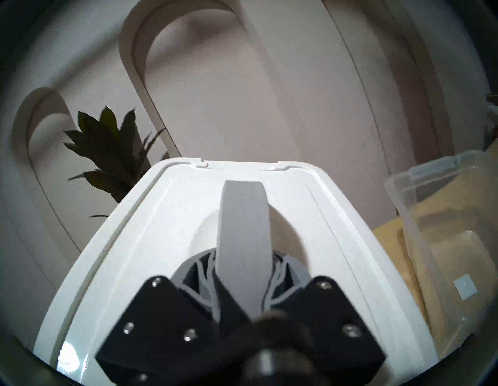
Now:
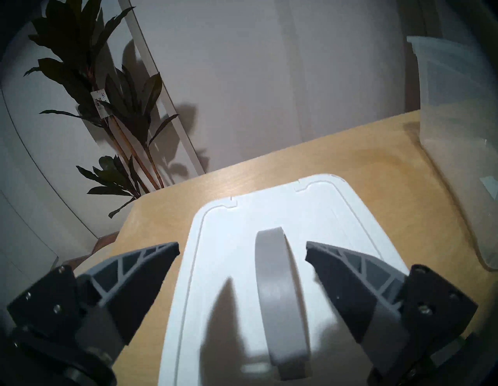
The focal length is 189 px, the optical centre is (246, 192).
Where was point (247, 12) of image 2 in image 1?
[257, 114]
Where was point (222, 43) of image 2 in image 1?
[241, 143]
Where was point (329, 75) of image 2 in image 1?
[336, 155]
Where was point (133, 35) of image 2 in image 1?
[167, 146]
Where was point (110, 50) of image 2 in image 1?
[148, 159]
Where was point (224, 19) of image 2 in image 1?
[240, 123]
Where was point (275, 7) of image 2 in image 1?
[280, 105]
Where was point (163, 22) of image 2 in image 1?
[190, 131]
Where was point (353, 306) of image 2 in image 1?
on the gripper
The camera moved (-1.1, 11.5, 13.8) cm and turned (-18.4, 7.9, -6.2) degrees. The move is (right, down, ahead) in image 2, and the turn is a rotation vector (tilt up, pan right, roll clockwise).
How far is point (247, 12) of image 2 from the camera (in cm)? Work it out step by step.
Same point in image 1: (257, 114)
Lens distortion: too large to triangulate
Depth by eye ~ 94.0 cm
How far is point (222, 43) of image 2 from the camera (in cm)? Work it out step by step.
Same point in image 1: (241, 143)
Lens distortion: too large to triangulate
Depth by eye ~ 102.4 cm
